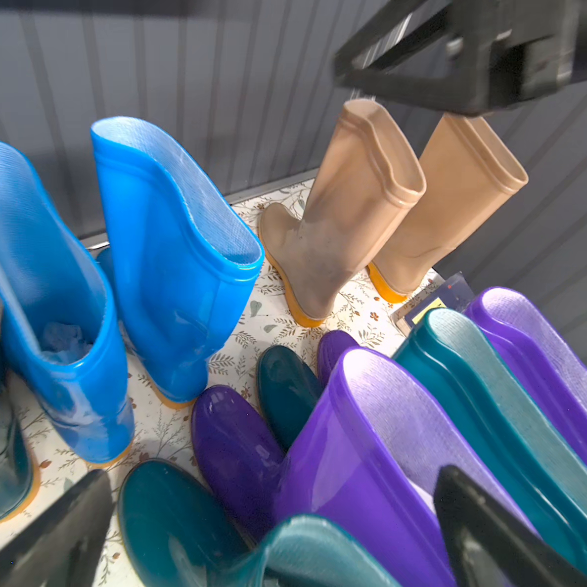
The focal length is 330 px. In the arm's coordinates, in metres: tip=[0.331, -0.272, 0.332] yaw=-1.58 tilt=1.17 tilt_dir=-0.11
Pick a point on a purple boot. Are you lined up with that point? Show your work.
Purple boot: pixel (351, 460)
Going straight down, the gripper lands at: (204, 552)
Gap right in the picture ~ 0.060 m
Gap up in the picture ~ 0.026 m
Picture right, in the arm's axes = (cos(yaw), sin(yaw)) = (cos(-1.58), sin(-1.58)) = (-0.009, -1.000)
Picture up, in the arm's axes = (-sin(yaw), cos(yaw)) = (1.000, -0.009)
Move = gap right * picture right + gap up * picture up = 0.060 * (-0.009, -1.000) + 0.026 * (1.000, -0.009) = (0.025, -0.060) m
Goal = tip + move = (0.331, -0.272) + (0.025, -0.060) = (0.356, -0.332) m
Distance to move = sqrt(0.025**2 + (-0.060)**2) = 0.065 m
Lined up (within 0.02 m)? 0.065 >= 0.02, so no
